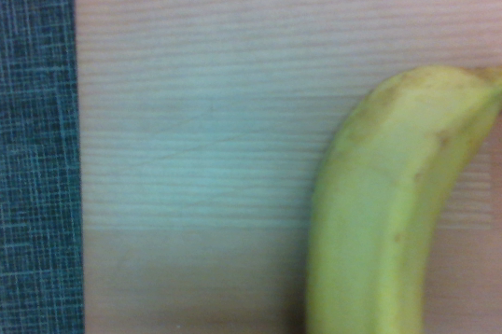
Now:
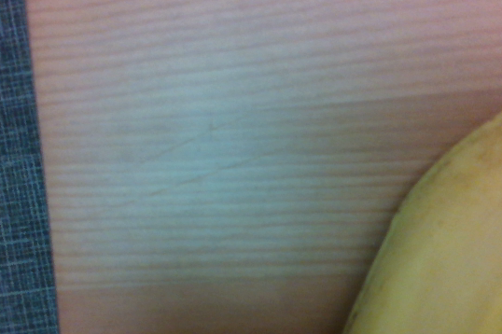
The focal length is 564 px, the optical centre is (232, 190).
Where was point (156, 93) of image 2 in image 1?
[171, 81]
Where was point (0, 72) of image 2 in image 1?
[10, 65]
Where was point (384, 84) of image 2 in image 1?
[343, 84]
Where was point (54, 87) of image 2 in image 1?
[92, 71]
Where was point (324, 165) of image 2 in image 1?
[295, 143]
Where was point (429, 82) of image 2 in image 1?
[376, 85]
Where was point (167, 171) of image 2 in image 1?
[175, 141]
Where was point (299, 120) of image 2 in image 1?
[279, 108]
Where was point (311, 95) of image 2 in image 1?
[288, 89]
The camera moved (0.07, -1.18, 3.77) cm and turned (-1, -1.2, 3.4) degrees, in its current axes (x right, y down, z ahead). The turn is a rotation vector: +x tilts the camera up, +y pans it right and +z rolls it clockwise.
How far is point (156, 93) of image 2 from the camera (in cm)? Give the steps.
Match in image 1: (171, 81)
Lens distortion: small
Corrected for the turn = (171, 81) rotated by (1, 1.2, -3.4) degrees = (176, 74)
Disparity in x = 176 - 156 = 20 px
Pixels from centre = 176 - 232 = -56 px
Depth = (focal length × move right - pixels from centre × move ahead) / disparity = (564 × 0.07 - (-56) × 3.77) / 20 = (39.48 - (-211.12)) / 20 = 250.6 / 20 = 12.5 cm
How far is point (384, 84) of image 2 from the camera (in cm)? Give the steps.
Match in image 1: (343, 84)
Lens distortion: small
Corrected for the turn = (343, 84) rotated by (1, 1.2, -3.4) degrees = (349, 66)
Disparity in x = 349 - 384 = -35 px
Pixels from centre = 349 - 232 = 117 px
Depth = (focal length × move right - pixels from centre × move ahead) / disparity = (564 × 0.07 - 117 × 3.77) / (-35) = (39.48 - 441.09) / (-35) = -401.61 / (-35) = 11.5 cm
